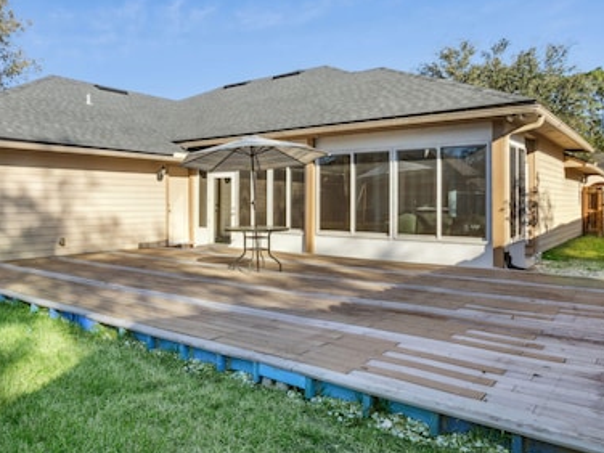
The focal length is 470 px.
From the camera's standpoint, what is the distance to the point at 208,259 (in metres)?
9.16

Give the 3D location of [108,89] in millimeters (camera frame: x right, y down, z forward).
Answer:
(-5978, -4248, 13832)

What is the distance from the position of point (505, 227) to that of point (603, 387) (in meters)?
5.76

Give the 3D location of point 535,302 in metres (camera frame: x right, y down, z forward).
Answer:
(2.52, 0.84, 5.71)

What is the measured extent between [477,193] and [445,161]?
30.1 inches

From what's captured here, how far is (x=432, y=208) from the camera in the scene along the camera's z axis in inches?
350

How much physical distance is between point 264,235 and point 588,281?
232 inches

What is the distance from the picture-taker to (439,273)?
25.5ft

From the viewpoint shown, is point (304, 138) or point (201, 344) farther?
point (304, 138)

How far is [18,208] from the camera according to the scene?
8.65 metres

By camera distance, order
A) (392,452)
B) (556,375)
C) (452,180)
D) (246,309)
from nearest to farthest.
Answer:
(392,452) → (556,375) → (246,309) → (452,180)

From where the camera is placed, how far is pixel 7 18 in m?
12.8

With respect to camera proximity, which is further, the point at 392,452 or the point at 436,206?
the point at 436,206

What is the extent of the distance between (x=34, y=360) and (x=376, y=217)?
6979mm

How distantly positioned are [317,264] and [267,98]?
19.0ft

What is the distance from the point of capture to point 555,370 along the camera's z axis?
3.45 meters

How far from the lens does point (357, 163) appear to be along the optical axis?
9.56m

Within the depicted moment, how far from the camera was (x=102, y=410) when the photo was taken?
2.74m

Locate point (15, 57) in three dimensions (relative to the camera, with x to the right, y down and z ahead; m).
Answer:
(-9.18, -5.45, 13.90)

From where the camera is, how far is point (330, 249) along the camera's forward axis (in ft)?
32.5

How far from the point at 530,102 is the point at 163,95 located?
12257 mm

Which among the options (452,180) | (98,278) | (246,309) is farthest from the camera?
(452,180)

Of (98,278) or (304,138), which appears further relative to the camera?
(304,138)
